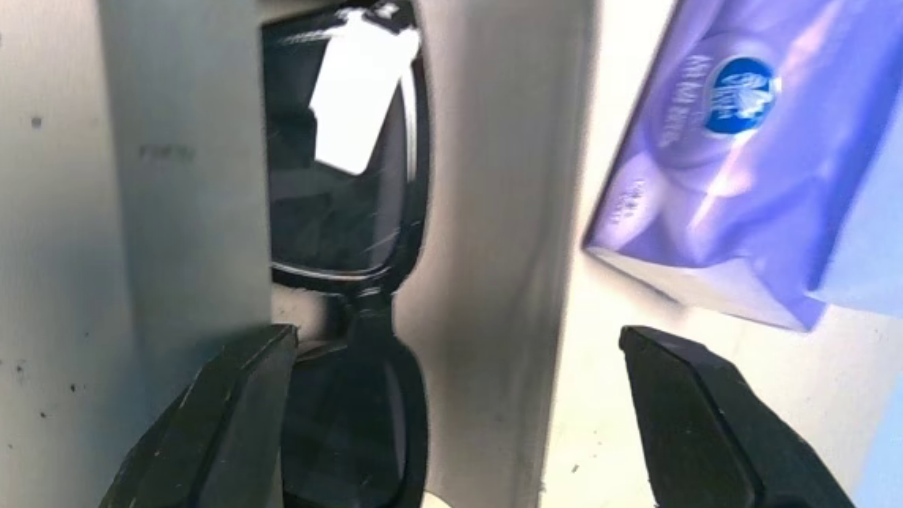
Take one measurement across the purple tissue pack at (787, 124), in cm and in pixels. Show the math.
True size ~ 7.8 cm
Endpoints: (650, 78), (871, 153)
Size in pixels = sqrt((871 - 650)**2 + (153 - 78)**2) = 233 px
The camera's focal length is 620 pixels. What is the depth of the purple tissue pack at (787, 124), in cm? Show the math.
Depth = focal length * true size / size in pixels = 620 * 7.8 / 233 = 20.8 cm
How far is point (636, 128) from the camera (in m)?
0.227
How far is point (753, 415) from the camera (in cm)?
8.8
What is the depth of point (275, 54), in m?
0.122
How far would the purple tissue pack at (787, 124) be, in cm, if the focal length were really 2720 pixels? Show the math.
Depth = focal length * true size / size in pixels = 2720 * 7.8 / 233 = 91.1 cm
